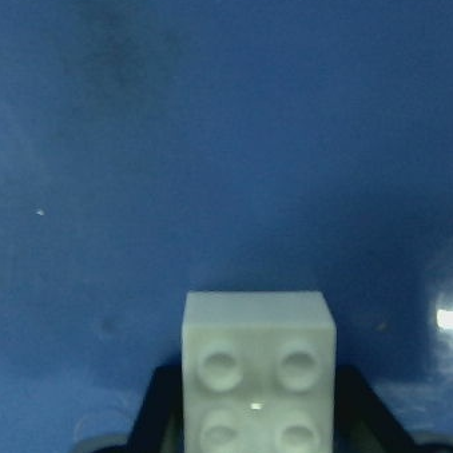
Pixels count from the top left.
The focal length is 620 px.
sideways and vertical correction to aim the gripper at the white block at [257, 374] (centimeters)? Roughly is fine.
0 cm to the left and 2 cm up
